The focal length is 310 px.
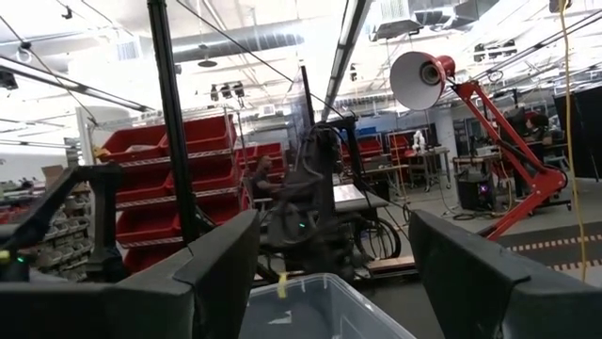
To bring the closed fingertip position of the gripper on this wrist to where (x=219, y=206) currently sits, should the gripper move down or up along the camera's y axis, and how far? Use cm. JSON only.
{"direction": "down", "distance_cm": 31.0}

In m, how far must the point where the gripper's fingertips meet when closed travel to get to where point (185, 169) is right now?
0.74

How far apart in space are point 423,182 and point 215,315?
594.9cm

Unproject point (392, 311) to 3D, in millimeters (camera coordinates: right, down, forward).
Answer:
(187, 291, 633)

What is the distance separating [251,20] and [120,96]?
2037mm

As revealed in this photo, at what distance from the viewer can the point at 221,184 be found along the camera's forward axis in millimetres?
2807

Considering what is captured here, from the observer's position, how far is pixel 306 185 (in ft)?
2.04

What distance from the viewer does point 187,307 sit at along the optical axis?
0.06 metres

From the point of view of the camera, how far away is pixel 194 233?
0.79m

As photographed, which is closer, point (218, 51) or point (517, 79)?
point (218, 51)

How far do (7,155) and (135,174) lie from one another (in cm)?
346.5

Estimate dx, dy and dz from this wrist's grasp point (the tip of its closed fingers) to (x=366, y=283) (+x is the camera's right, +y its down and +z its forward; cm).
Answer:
(15.4, 27.4, 68.4)

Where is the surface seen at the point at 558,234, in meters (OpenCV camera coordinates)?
(3.018, 0.745, 3.562)

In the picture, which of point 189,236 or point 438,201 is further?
point 438,201

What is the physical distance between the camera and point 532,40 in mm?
4609

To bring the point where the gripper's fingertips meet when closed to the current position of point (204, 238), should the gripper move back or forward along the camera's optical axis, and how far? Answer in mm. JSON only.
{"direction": "back", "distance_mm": 29}

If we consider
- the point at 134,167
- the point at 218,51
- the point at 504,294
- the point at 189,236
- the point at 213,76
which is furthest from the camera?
the point at 213,76

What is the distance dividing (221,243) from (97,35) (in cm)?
419.4

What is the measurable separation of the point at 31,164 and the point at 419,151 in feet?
20.86

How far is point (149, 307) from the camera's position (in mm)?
45

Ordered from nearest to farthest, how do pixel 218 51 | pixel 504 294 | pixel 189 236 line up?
pixel 504 294
pixel 189 236
pixel 218 51

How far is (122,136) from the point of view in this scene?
9.692 feet

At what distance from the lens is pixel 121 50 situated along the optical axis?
3369mm

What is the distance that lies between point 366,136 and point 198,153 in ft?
10.64

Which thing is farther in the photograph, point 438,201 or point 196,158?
point 438,201

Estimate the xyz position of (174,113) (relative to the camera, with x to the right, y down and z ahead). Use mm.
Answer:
(-329, -149, 773)

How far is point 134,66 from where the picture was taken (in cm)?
349.6
